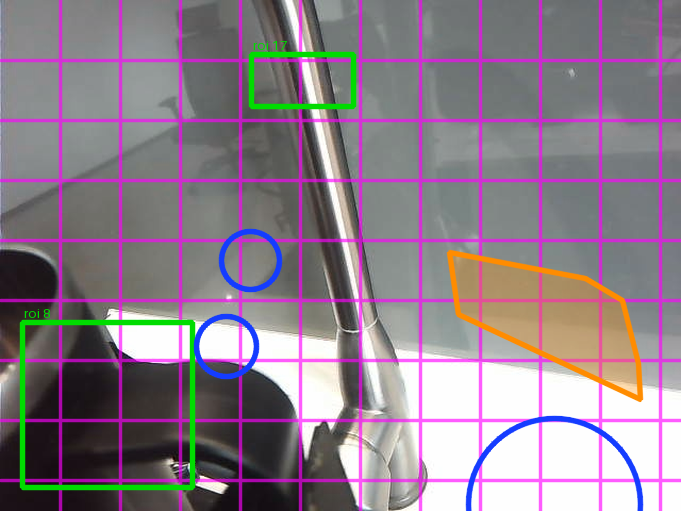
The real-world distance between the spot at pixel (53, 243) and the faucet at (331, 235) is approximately 36cm.
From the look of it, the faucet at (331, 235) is 24cm from the camera.
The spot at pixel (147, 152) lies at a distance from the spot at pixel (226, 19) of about 13cm.
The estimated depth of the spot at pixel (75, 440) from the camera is 6cm.
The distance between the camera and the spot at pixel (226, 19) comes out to 29cm.
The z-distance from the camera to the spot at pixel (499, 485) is 32cm.
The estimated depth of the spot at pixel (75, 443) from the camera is 6cm.
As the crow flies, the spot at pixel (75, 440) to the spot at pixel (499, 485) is 32cm.
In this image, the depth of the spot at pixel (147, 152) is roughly 37cm.
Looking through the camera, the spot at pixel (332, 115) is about 22cm away.
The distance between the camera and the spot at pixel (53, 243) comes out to 48cm.
